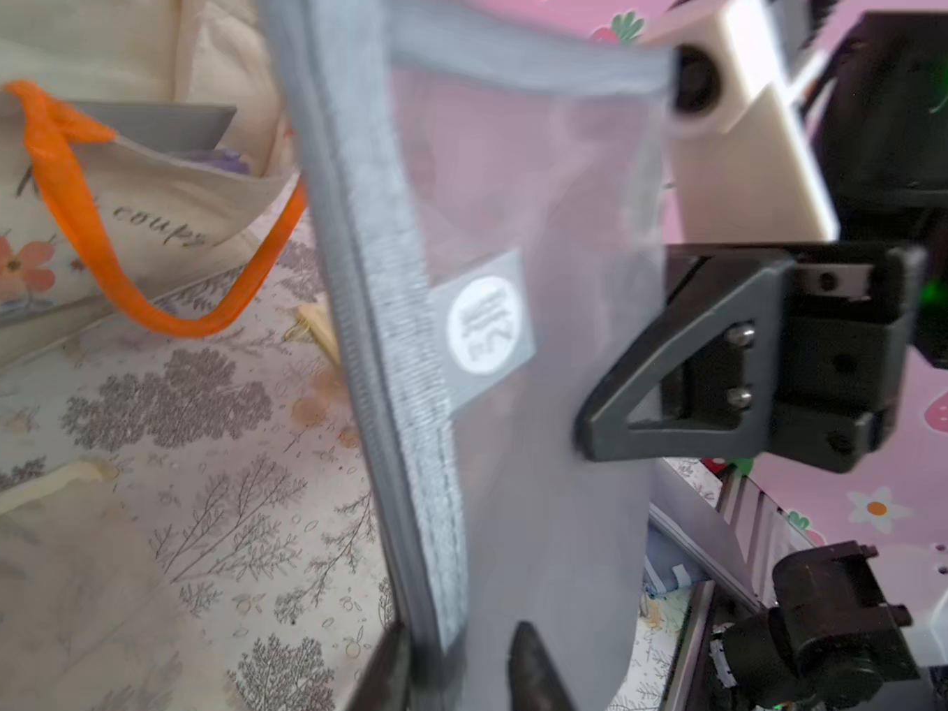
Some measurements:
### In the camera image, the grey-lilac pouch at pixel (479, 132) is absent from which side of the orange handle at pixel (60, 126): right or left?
left

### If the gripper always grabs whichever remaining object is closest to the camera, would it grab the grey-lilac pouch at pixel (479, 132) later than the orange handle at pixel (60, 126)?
no

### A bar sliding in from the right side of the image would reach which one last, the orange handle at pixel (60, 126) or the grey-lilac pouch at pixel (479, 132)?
the orange handle

